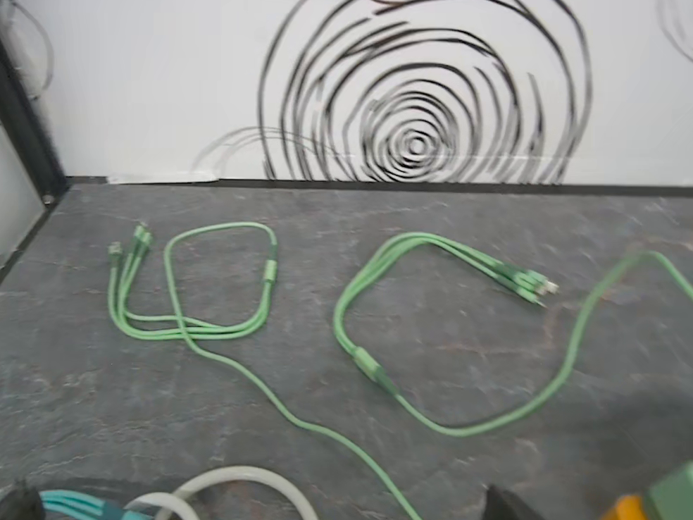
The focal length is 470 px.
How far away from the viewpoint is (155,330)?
0.358 meters

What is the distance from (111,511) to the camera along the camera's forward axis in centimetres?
24.8

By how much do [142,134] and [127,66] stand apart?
0.247 feet

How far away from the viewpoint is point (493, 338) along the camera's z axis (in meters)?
0.370

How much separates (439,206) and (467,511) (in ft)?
0.841

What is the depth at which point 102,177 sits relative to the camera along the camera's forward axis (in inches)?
21.56

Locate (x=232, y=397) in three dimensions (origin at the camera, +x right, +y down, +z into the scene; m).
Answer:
(-0.082, 0.090, 0.329)

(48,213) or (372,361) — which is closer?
(372,361)

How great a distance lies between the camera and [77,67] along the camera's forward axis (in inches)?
18.44

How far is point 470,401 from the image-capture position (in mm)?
336

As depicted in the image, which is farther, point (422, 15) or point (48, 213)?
point (48, 213)

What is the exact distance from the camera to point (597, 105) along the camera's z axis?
481 mm

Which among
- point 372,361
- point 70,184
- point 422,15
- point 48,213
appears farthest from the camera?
point 70,184

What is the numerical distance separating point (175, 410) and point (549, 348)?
0.267m

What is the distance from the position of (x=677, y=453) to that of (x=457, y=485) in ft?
0.423

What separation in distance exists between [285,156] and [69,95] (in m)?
0.258

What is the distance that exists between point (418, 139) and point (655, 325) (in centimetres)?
24.8

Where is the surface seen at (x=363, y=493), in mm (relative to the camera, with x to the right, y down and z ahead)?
(7, 129, 293)

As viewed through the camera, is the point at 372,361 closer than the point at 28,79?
Yes

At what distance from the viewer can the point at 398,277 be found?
0.409m

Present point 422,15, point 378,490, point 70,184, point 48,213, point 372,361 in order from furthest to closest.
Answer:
point 70,184
point 48,213
point 422,15
point 372,361
point 378,490

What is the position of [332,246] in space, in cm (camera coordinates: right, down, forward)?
(-1.6, -1.2, 43.2)

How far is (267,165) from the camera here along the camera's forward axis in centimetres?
53.1
